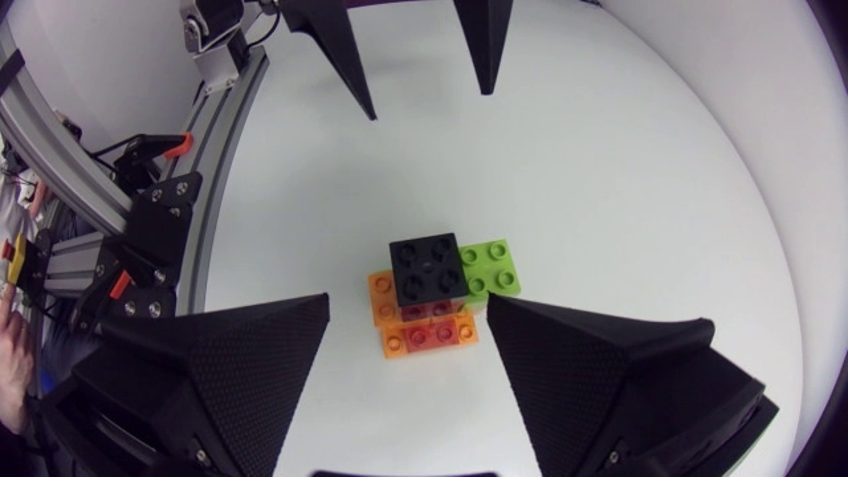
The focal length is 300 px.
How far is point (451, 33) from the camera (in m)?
0.43
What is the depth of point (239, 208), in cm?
26.8
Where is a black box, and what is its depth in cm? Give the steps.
Pixel: (425, 257)
Edge pixels: (394, 275), (460, 264)
Size in the image = sqrt((460 - 394)**2 + (275 - 264)**2) = 67 px
Actual size ~ 3.2 cm
Depth = focal length * actual size / size in the image = 300 * 3.2 / 67 = 14.3 cm
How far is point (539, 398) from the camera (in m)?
0.07
